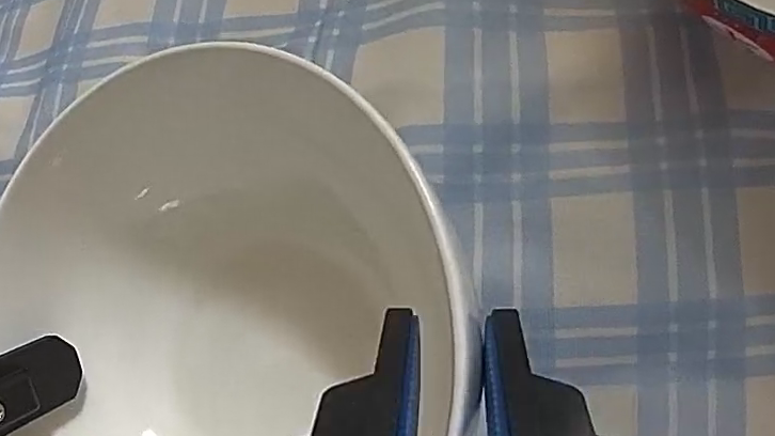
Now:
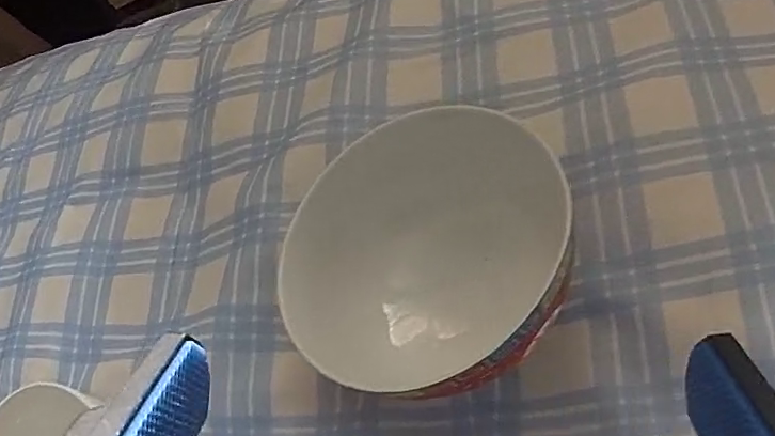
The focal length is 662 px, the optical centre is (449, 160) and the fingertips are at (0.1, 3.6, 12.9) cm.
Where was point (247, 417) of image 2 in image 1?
[509, 125]
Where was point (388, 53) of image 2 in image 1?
out of view
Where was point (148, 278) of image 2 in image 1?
out of view
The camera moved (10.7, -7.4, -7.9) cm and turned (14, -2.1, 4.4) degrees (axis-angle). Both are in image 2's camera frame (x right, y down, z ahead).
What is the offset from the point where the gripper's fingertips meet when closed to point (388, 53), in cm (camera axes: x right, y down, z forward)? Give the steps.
In image 1: out of view, so can't triangulate
Depth by eye ≈ 33.4 cm
Right of the camera = (x - centre x) · depth / focal length = (388 - 449) · 33.4 / 662 = -3.1 cm
Down from the camera = (y - centre y) · depth / focal length = (53 - 160) · 33.4 / 662 = -5.4 cm
Offset = (right, down, depth) - fingertips = (-3.1, -5.4, 33.4) - (0.1, 3.6, 12.9) = (-3.2, -9.0, 20.5) cm
If I closed now, would that point be between the fingertips? no
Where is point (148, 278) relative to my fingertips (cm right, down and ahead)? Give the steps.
In image 1: out of view, so can't triangulate
Depth by eye ≈ 31.1 cm
Right of the camera ≈ -15.4 cm
Down from the camera ≈ 6.0 cm
Offset = (right, down, depth) - fingertips = (-15.4, 6.0, 31.1) - (0.1, 3.6, 12.9) = (-15.5, 2.4, 18.2) cm
If I closed now, would that point be between the fingertips? no
